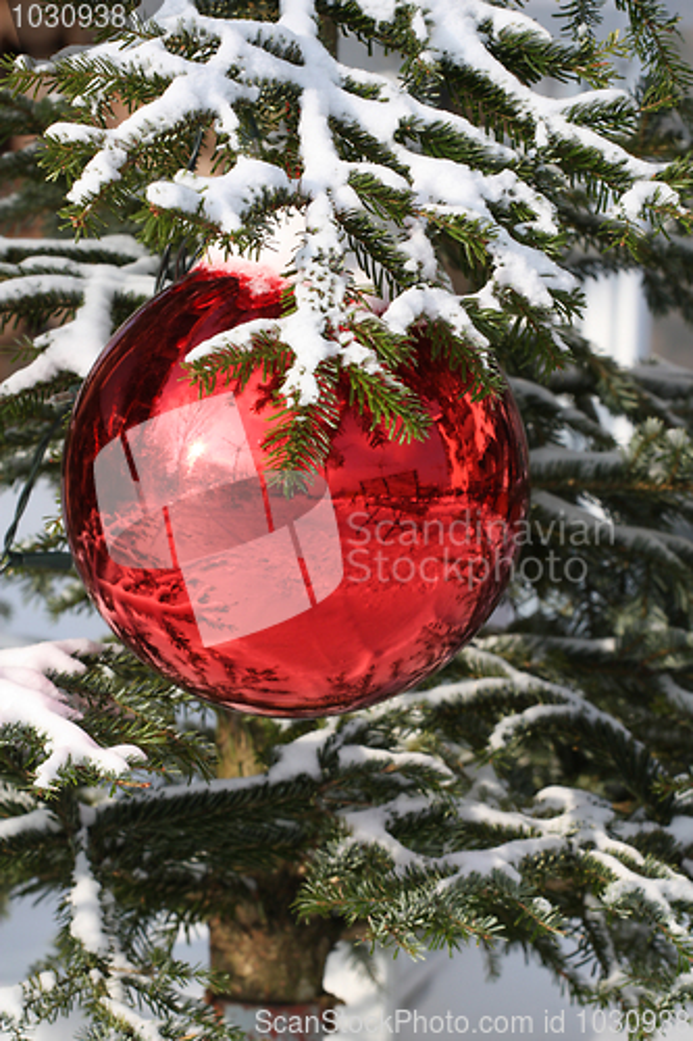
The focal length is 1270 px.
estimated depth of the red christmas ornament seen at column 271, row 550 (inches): 20.6
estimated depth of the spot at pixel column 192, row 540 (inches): 20.9
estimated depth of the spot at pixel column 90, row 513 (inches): 22.5
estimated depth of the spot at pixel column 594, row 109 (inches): 22.9
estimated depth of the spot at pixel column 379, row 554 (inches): 20.9
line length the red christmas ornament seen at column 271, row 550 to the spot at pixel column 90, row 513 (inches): 3.9
